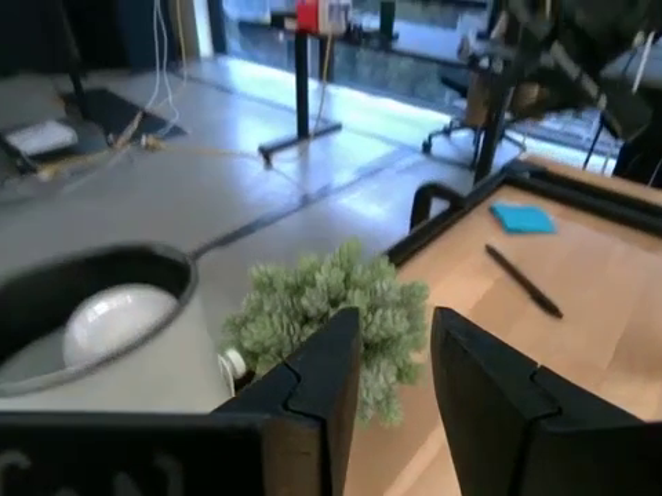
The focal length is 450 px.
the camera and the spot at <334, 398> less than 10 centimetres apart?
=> Yes
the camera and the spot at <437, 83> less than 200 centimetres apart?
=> No
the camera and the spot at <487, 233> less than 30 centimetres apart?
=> No
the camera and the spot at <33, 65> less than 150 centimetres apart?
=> No
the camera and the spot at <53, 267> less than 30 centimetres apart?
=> Yes
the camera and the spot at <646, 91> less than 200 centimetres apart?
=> Yes
